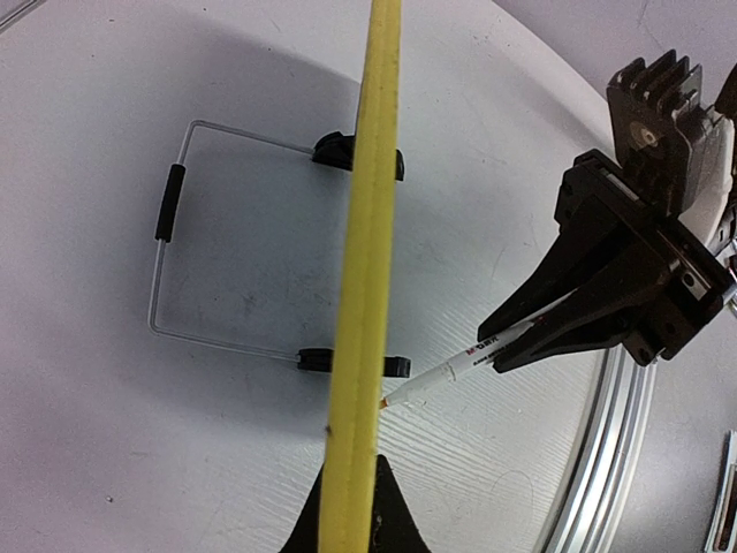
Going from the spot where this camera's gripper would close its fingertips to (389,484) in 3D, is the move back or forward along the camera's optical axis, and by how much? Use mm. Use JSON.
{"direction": "back", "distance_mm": 18}

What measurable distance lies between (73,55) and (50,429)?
0.305 m

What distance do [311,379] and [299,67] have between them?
268 mm

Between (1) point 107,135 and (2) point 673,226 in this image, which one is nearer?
(2) point 673,226

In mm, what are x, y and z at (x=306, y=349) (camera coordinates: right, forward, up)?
(-34, 251, -52)

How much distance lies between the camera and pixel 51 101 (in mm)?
233

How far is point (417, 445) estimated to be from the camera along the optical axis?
259 millimetres

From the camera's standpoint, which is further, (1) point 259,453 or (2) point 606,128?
(2) point 606,128

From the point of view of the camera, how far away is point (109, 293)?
21.8 cm

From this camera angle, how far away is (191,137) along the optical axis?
267mm

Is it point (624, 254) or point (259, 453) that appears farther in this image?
point (259, 453)

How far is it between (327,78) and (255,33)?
0.087 metres

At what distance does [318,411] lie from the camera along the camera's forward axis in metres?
0.243

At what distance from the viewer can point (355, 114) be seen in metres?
0.327

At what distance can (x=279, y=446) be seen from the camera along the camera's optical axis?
0.748ft

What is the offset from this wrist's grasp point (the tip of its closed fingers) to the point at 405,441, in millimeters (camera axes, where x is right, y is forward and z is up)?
(33, 164, -70)

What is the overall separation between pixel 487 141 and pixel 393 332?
23.3 cm

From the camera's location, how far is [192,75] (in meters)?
0.283

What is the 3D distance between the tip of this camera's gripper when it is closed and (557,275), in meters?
0.115

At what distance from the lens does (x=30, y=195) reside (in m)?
0.211

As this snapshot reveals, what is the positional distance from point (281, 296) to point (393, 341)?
0.085 metres

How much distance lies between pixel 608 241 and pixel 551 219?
0.834 ft

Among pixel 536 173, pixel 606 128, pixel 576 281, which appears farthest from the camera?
pixel 606 128

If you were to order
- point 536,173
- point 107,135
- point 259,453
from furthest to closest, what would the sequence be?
point 536,173
point 107,135
point 259,453

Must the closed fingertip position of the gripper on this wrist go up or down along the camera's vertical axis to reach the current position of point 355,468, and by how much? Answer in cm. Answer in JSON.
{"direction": "up", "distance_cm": 2.2}

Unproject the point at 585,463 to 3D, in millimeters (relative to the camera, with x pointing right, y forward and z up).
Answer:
(215, 298, -184)

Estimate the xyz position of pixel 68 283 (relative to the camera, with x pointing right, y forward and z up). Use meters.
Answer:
(-0.190, 0.208, -0.009)
